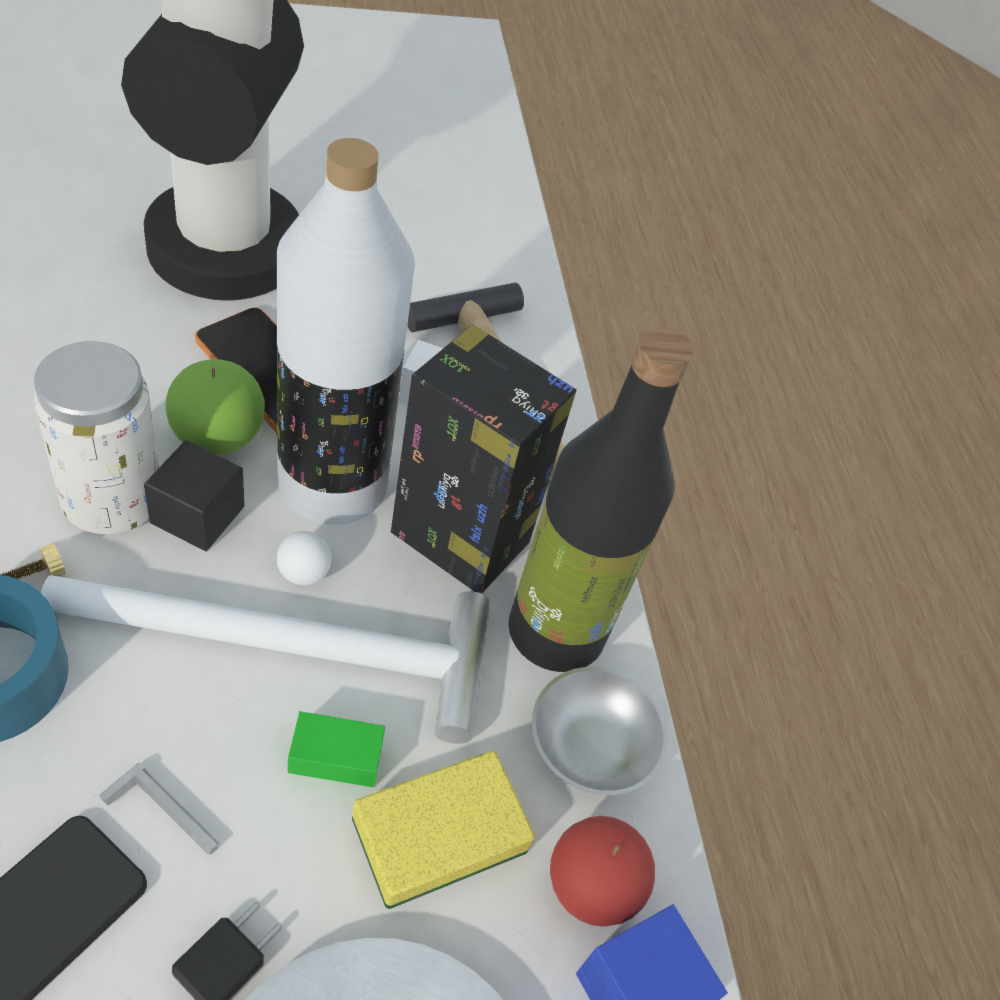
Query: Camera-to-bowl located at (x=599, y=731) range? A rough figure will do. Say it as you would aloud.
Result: seventy-nine centimetres
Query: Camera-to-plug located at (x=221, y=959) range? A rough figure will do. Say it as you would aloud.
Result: sixty-four centimetres
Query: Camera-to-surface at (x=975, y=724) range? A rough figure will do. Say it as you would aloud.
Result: one hundred ninety centimetres
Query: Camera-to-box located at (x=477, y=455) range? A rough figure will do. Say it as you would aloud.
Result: seventy-four centimetres
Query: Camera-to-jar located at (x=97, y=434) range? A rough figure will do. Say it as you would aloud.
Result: seventy-three centimetres
